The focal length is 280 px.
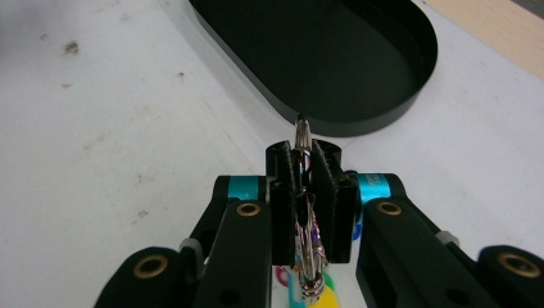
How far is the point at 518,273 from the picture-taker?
5.0 cm

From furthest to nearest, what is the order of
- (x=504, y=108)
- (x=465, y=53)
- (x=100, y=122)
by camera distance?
(x=100, y=122) → (x=465, y=53) → (x=504, y=108)

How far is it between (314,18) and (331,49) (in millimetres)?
46

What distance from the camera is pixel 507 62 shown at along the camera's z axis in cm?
24.8

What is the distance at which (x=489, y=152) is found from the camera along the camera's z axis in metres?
0.221

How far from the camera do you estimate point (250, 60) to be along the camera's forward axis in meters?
0.286

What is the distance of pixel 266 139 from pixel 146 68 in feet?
0.532

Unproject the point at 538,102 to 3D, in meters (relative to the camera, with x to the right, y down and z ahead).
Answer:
(0.221, -0.043, 0.230)

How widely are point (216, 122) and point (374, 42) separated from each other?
0.172 meters

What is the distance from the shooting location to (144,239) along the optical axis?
23.2cm

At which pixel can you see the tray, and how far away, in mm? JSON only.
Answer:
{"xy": [334, 58], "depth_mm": 272}

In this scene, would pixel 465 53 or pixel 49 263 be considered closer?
pixel 49 263

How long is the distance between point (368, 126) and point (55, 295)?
0.288m

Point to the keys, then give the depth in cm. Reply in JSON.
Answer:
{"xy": [308, 256], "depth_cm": 8.8}

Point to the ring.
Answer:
(303, 137)

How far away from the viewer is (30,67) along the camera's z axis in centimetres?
33.0

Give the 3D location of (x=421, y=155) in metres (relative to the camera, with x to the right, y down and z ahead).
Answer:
(0.122, 0.002, 0.227)

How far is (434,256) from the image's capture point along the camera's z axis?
53 mm

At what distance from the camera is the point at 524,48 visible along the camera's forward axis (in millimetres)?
275

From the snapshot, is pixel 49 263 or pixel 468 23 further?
pixel 468 23
